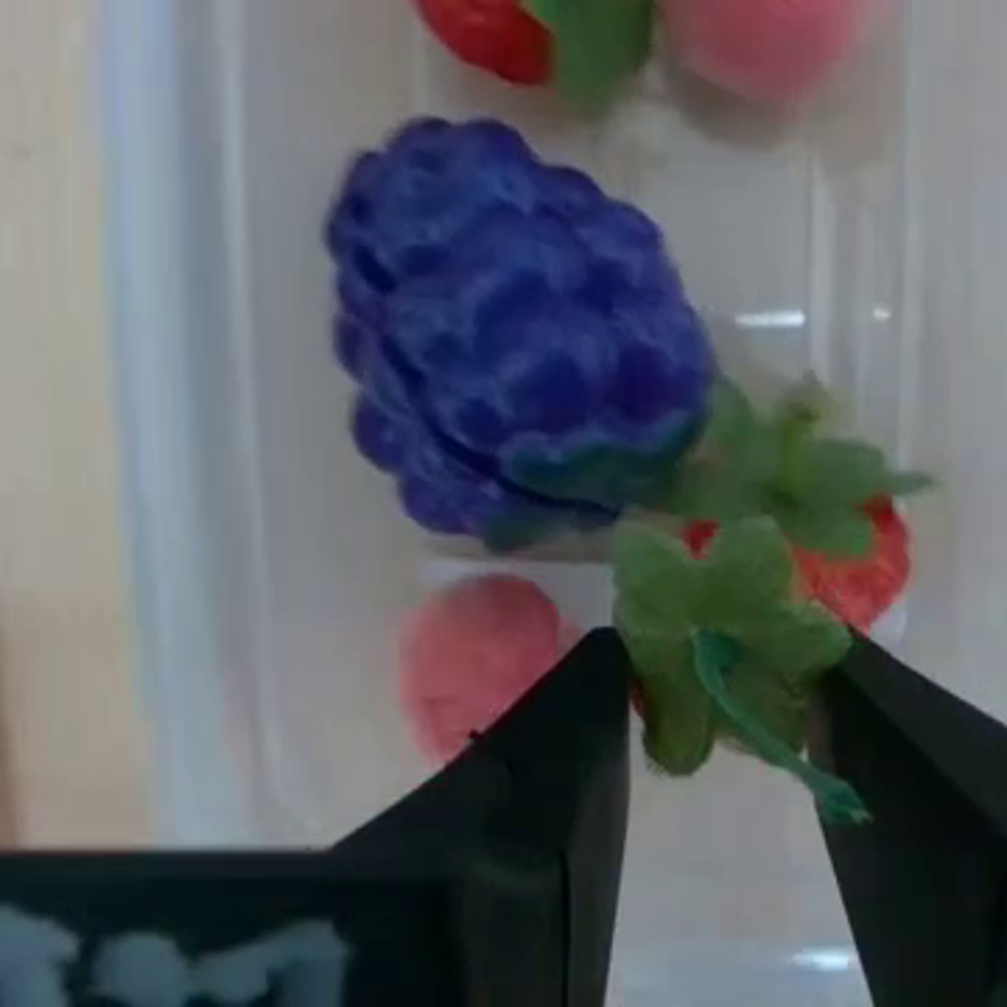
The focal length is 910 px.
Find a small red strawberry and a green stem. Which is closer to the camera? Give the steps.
Small red strawberry: pixel (516, 43), depth ~ 12.1 cm
Green stem: pixel (714, 647), depth ~ 9.4 cm
Comparison: 9.4 < 12.1
Answer: green stem
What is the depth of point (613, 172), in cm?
14.8
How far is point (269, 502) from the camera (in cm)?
15.7
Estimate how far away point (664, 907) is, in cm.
16.5
